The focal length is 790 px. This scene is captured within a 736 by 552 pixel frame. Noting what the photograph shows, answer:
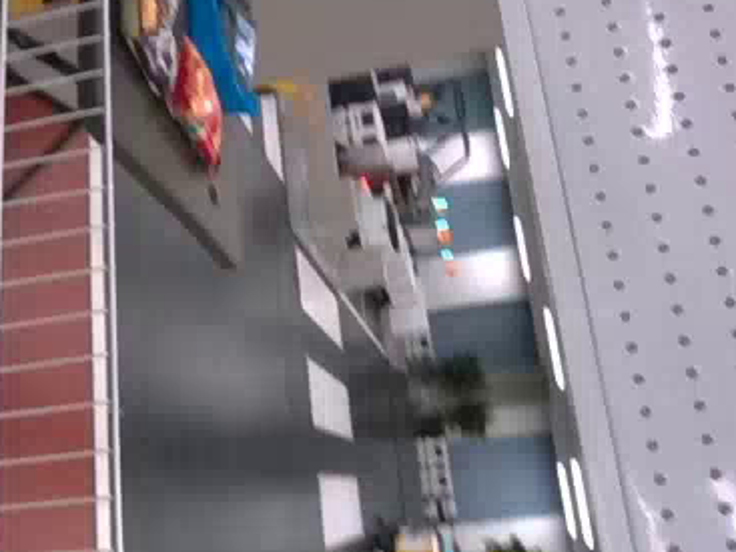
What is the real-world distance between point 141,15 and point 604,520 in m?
1.10

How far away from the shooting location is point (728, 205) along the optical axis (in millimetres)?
418

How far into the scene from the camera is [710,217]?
16.45 inches

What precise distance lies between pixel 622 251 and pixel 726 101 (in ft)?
0.32

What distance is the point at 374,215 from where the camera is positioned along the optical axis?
7385 millimetres

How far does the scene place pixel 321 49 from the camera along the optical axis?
2348mm

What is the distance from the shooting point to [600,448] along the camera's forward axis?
15.58 inches

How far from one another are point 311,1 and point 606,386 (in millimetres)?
1944

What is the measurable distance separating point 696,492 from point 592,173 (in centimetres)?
16.6

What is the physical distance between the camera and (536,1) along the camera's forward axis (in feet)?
1.50

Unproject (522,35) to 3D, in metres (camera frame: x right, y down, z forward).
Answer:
(0.086, -0.136, 0.453)

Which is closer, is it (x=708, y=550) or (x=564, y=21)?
(x=708, y=550)

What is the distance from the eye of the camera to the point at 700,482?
387mm

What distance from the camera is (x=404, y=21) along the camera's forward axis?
7.472ft

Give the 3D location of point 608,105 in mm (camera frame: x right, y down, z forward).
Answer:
(128, -92, 438)

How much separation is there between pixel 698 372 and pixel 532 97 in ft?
0.55

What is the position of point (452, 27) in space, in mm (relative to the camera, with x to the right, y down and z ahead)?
(240, -724, 2325)

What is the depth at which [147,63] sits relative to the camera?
1.26m
